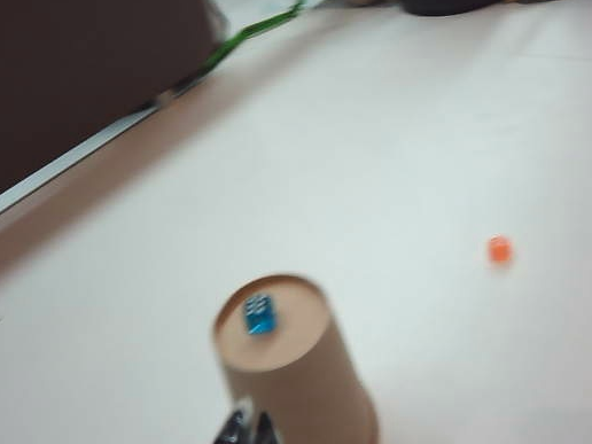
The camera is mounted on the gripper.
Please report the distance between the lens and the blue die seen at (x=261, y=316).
about 0.222 m

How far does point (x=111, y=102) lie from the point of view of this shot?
about 0.590 m

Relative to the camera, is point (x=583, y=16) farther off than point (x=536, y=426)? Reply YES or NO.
YES

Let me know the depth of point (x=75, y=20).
about 0.530 m

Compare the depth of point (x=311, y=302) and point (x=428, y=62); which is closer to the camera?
point (x=311, y=302)

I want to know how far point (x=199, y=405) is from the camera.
about 0.309 m

